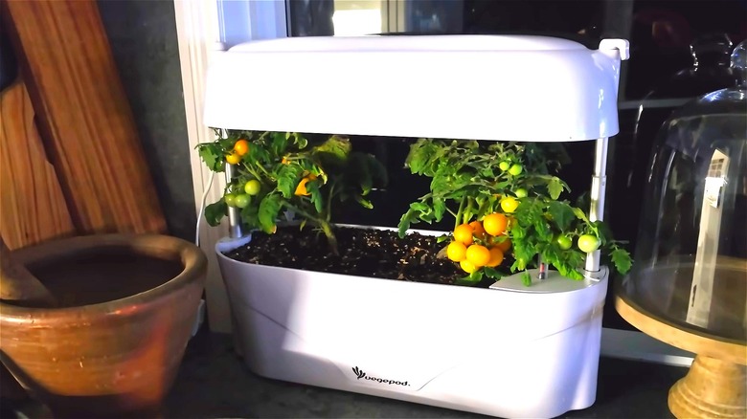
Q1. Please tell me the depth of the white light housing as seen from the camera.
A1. 105.8 centimetres

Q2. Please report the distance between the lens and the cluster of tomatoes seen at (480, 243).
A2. 113.0 centimetres

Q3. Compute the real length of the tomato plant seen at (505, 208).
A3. 27.1 centimetres

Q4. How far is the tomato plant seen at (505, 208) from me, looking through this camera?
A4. 109.0 centimetres

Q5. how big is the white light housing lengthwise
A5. 43.2 centimetres

